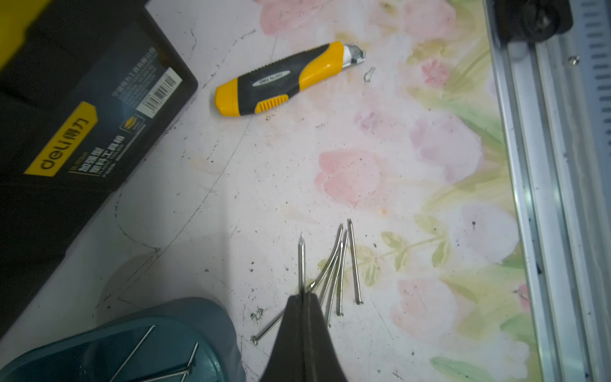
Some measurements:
Q1. Length of the yellow utility knife at pixel <264, 88> (longest side) (cm)? Roughly is fine. Spell it out.
A1. Sixteen centimetres.

Q2. How far from the camera would you say the yellow utility knife at pixel <264, 88> is (cm)? Roughly is fine. Spell it out.
A2. Twenty centimetres.

